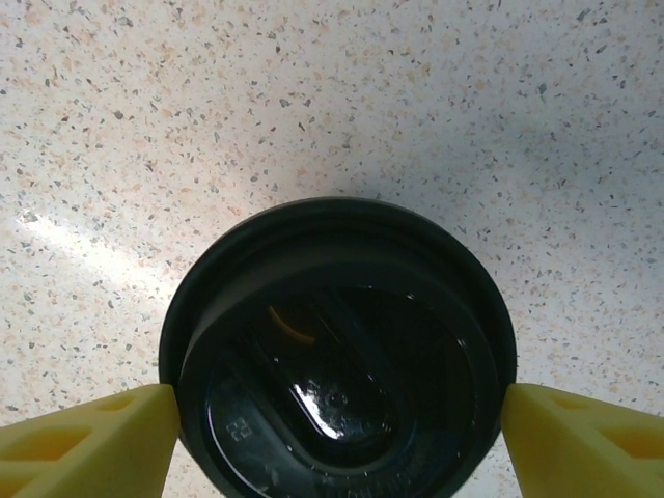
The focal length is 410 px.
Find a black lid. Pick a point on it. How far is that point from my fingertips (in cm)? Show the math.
Where the fingertips would meet: pixel (339, 404), depth ≈ 9.3 cm
Black lid: pixel (337, 352), depth ≈ 9.7 cm
Forward = object depth − fingertip depth = 9.7 − 9.3 = 0.4 cm
Right of the fingertips ≈ 0.0 cm
Down from the fingertips ≈ -1.1 cm
Straight-line distance = √(forward² + right² + down²) = √(0.4² + 0.0² + (-1.1)²) = 1.2 cm
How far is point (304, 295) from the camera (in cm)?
8.9
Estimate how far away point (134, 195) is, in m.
0.180
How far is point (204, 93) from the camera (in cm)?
17.0
